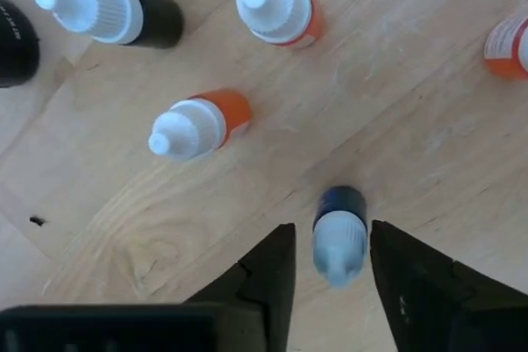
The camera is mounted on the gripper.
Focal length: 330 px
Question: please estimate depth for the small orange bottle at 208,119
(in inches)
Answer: 3.9 in

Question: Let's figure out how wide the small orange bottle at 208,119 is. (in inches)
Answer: 0.7 in

